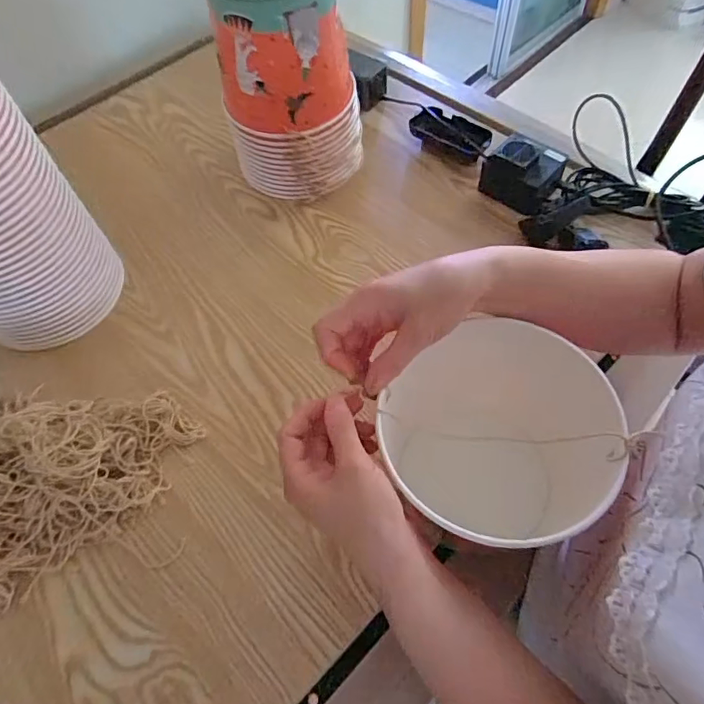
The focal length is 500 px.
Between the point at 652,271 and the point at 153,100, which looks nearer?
the point at 652,271

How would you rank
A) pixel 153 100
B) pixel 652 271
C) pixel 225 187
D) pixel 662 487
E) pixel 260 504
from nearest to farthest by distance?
1. pixel 662 487
2. pixel 652 271
3. pixel 260 504
4. pixel 225 187
5. pixel 153 100

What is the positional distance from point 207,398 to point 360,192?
1.102 feet

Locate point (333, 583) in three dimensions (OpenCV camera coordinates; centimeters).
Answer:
(-1.5, 19.1, 41.4)

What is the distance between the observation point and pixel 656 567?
0.268 meters

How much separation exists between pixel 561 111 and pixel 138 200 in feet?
6.936

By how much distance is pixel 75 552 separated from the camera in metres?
0.427

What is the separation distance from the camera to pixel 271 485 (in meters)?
0.460

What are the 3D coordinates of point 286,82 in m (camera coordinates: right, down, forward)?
(-0.067, -0.279, 0.519)

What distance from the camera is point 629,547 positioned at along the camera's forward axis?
292 mm

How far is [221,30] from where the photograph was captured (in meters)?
0.491

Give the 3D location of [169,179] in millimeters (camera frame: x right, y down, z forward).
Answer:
(-251, -238, 692)

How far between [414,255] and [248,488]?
1.051 feet

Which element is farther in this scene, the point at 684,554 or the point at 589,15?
the point at 589,15

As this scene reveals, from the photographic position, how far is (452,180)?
648 mm

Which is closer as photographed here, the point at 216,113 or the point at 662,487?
the point at 662,487

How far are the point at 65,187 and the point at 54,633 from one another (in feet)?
1.338

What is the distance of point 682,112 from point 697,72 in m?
0.073

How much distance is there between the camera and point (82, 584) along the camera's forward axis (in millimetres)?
418

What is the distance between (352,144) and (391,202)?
8.6 centimetres

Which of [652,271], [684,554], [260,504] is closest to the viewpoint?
[684,554]

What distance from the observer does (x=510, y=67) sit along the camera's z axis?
2.034 metres

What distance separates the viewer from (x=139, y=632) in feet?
1.316
